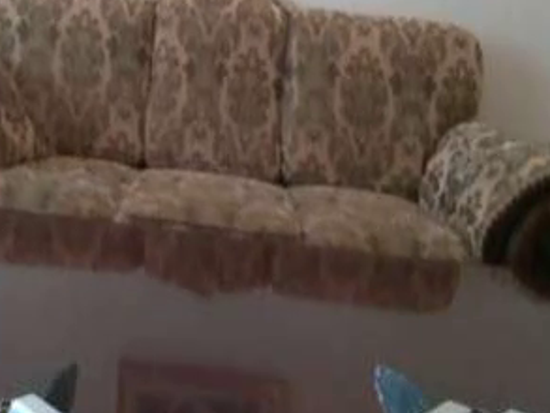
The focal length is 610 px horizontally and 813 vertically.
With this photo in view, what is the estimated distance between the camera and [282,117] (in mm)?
2408

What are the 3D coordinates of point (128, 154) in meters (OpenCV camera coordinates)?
(-0.577, -0.153, 2.328)

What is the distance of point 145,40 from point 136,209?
753 mm

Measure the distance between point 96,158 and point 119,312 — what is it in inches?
54.56

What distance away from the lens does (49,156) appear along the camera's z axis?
2.192 metres

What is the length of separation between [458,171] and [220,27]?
959 millimetres

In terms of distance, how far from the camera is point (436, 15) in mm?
2730

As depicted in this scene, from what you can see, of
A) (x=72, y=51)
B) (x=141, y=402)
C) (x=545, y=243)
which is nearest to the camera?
(x=141, y=402)

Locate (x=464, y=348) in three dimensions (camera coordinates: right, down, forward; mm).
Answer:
(316, 180, 1103)

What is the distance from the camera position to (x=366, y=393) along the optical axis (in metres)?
0.908

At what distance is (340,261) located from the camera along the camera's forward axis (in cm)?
141.7

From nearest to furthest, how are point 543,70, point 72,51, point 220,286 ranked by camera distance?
point 220,286 < point 72,51 < point 543,70

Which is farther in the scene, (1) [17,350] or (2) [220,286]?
(2) [220,286]

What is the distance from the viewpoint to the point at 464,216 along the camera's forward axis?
6.567 feet

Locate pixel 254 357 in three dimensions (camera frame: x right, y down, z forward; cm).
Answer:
(-3.6, 17.4, 95.4)

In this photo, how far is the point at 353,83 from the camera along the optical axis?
94.24 inches

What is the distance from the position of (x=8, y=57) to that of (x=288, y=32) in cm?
110.5

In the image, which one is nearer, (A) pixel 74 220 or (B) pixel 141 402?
(B) pixel 141 402

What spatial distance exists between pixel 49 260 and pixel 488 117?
7.061 feet

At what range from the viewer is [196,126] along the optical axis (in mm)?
2356

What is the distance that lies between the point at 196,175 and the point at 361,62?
2.351 feet

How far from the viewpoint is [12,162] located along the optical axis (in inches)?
76.85
